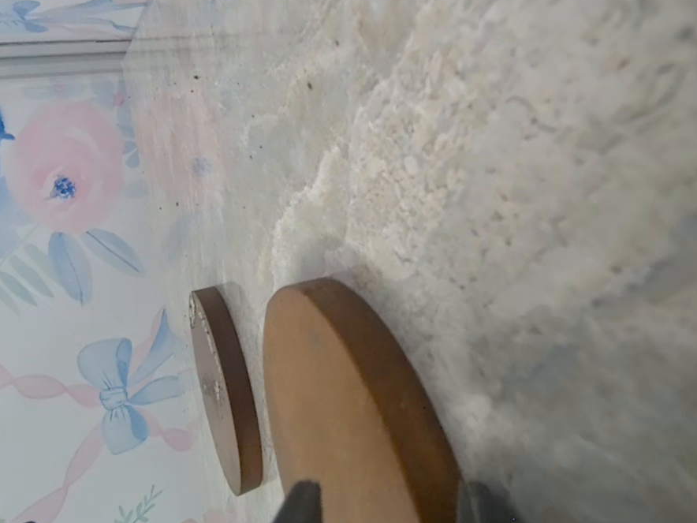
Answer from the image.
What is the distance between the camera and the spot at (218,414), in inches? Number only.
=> 12
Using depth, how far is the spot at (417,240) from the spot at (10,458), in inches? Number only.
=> 29
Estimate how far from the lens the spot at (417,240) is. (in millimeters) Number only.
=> 102
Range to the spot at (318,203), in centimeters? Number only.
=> 14
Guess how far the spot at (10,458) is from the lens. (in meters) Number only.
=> 0.68
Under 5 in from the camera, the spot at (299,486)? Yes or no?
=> yes
